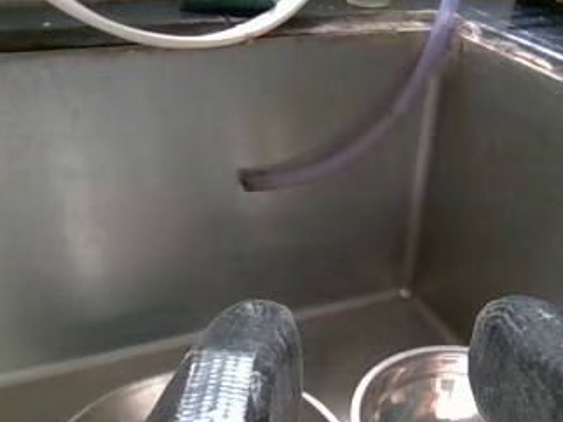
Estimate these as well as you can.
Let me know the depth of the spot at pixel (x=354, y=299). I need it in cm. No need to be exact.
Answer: 57 centimetres.
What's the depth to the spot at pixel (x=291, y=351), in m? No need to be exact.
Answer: 0.09 metres.
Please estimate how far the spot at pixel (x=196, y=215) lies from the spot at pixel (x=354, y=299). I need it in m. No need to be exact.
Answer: 0.16 metres.
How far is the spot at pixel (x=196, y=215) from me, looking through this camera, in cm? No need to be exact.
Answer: 48 centimetres.
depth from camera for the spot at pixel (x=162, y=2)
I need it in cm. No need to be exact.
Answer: 46 centimetres.
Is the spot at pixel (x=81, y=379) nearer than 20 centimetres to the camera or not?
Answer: No.
